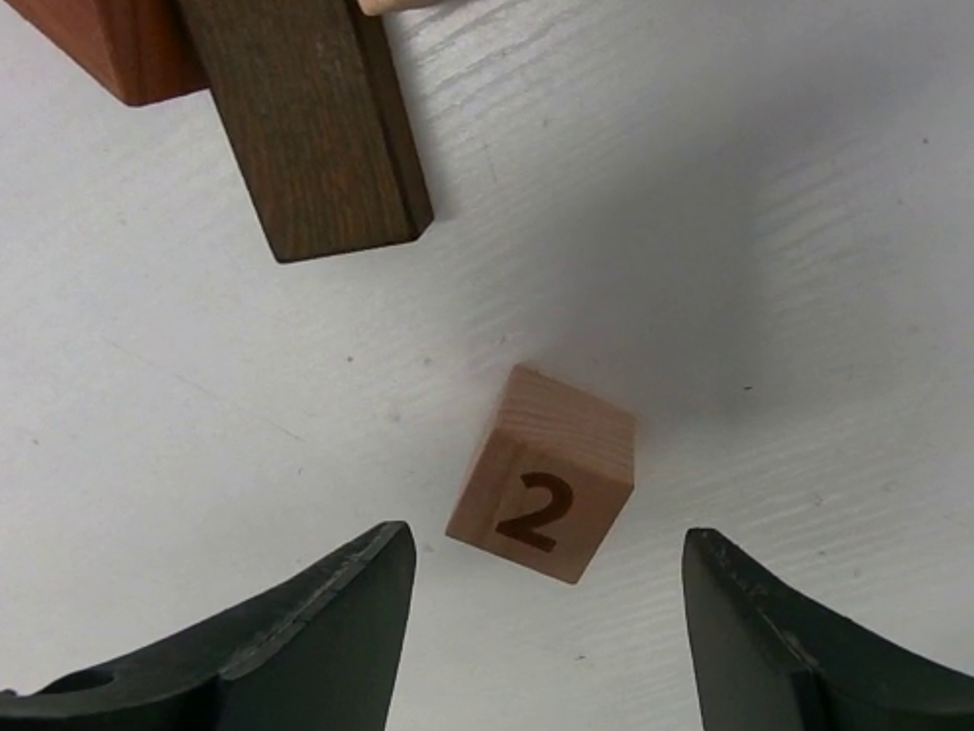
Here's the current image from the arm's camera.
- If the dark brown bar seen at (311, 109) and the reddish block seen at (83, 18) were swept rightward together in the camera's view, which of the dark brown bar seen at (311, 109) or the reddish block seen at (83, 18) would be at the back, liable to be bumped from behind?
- the reddish block
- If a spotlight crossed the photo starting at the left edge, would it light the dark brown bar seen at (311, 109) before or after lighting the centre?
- before
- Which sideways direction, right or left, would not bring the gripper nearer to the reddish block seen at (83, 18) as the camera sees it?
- right
